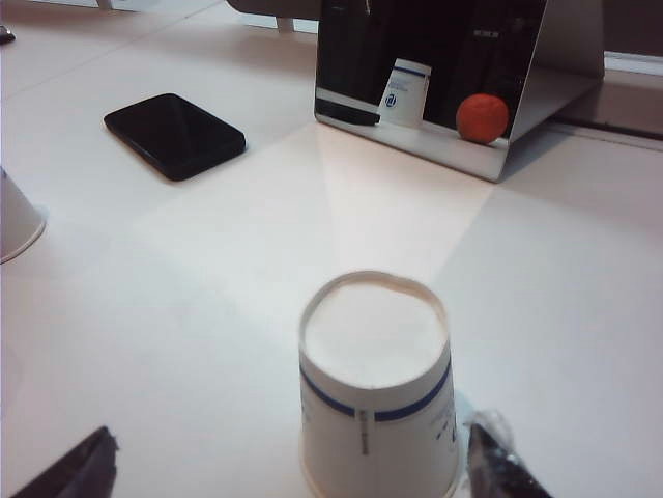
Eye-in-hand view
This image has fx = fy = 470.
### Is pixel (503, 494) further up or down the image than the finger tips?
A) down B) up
A)

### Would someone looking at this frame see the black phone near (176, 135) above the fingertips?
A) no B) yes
B)

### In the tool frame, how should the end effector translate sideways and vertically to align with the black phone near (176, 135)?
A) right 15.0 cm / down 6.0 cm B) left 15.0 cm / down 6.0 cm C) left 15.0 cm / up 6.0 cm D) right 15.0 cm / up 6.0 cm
B)

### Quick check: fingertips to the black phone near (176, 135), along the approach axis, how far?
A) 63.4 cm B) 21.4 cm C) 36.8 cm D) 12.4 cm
C)

